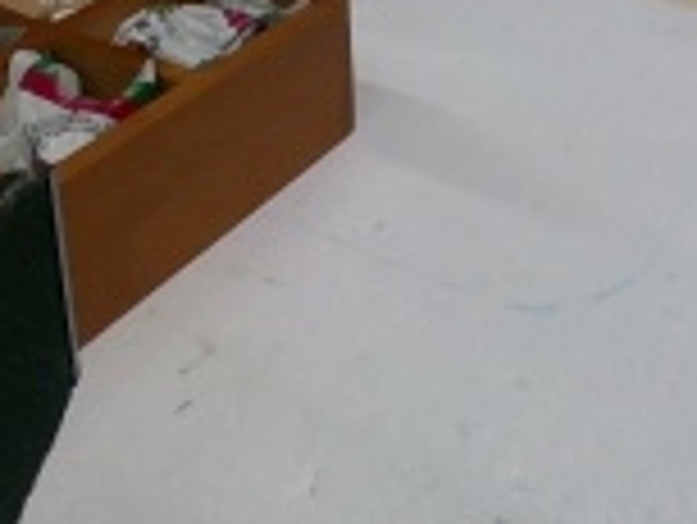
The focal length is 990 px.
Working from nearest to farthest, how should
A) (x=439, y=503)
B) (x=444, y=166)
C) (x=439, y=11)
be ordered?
(x=439, y=503), (x=444, y=166), (x=439, y=11)

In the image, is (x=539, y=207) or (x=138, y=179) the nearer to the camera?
(x=138, y=179)

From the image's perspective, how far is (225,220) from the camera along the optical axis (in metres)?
0.300

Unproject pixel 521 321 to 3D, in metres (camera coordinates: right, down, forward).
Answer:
(0.046, 0.016, 0.266)

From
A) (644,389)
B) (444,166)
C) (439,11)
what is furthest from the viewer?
(439,11)

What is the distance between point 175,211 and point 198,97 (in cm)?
3.3

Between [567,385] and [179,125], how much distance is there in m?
0.122

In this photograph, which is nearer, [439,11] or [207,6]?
[207,6]

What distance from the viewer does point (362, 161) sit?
1.086 ft

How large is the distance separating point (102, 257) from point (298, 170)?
8.4 cm

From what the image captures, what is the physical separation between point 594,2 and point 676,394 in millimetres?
224

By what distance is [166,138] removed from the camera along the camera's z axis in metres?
0.265

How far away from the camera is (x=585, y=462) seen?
8.96 inches

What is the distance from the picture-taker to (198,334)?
26.9cm

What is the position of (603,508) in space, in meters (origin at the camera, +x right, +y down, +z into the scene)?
(0.056, 0.054, 0.217)

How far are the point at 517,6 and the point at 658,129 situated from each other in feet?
0.354

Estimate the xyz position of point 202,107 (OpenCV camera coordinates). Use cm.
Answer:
(-4.0, -4.3, 27.3)

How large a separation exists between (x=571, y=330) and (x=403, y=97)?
0.132 metres

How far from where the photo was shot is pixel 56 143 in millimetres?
254

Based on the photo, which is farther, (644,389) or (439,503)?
(644,389)

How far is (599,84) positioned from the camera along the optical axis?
36.2cm

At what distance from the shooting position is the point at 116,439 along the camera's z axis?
0.241 metres

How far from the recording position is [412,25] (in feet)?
1.336
